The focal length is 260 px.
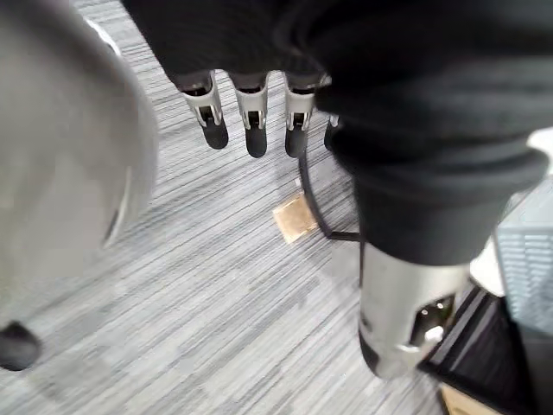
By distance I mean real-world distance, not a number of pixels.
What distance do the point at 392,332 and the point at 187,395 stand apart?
2.102 ft

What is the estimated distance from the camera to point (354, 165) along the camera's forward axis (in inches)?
2.41

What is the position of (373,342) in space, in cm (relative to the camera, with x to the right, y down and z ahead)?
(2.8, 3.9, 8.0)

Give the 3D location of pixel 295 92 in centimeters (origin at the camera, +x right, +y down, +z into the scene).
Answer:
(0.6, -6.5, 13.9)

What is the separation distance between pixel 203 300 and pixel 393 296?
0.562 m

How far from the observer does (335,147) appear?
0.067 metres

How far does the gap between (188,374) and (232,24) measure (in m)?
0.653

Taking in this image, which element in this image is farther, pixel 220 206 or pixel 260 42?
pixel 220 206

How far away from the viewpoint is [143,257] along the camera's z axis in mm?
519

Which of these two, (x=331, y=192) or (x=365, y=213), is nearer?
(x=365, y=213)

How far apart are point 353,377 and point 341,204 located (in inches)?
19.36

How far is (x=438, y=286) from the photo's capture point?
2.51 inches

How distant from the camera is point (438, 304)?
67 millimetres

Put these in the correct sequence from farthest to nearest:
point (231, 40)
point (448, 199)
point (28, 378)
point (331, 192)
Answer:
point (331, 192), point (28, 378), point (231, 40), point (448, 199)

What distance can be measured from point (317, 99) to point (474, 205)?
0.142 feet

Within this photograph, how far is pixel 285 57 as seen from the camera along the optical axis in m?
0.076

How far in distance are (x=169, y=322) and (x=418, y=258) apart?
1.933 ft

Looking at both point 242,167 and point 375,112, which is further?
point 242,167

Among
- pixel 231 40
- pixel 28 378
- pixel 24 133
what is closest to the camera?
pixel 231 40

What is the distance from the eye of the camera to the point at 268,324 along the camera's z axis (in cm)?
63.0

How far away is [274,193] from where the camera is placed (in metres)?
0.640

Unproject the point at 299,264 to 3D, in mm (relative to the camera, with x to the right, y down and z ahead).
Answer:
(40, 129, 669)

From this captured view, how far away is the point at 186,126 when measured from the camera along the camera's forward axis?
1.814ft
